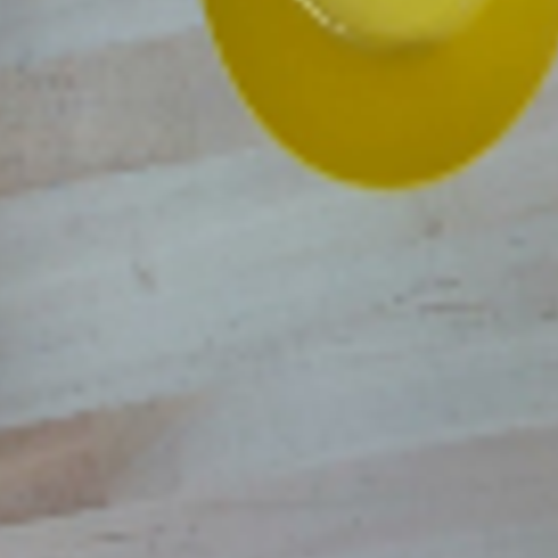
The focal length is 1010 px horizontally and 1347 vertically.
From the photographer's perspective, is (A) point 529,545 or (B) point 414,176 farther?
(A) point 529,545

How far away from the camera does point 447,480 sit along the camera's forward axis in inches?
16.46

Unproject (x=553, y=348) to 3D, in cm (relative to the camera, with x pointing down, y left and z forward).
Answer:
(2.1, -10.7, 38.9)

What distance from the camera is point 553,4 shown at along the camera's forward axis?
0.30 meters

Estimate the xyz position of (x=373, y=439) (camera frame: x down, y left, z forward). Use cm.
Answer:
(4.9, -3.8, 41.2)

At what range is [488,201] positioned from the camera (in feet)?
1.20

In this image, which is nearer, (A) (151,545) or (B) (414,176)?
(B) (414,176)

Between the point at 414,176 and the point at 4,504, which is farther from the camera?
the point at 4,504

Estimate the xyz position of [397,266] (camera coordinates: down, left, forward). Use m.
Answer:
(-0.003, -0.045, 0.380)

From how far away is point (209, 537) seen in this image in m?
0.44

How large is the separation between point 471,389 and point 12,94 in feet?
0.63

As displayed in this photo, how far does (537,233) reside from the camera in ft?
1.21

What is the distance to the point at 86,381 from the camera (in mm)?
411

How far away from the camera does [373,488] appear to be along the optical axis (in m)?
0.42

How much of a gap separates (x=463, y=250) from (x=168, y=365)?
121 millimetres

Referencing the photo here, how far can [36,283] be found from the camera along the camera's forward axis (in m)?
0.39

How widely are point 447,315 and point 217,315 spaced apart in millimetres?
89

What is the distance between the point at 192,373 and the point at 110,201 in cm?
6.3

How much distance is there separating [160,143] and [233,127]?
0.03 metres

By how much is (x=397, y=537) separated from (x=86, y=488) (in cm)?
13.1

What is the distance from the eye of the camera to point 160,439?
0.42 m
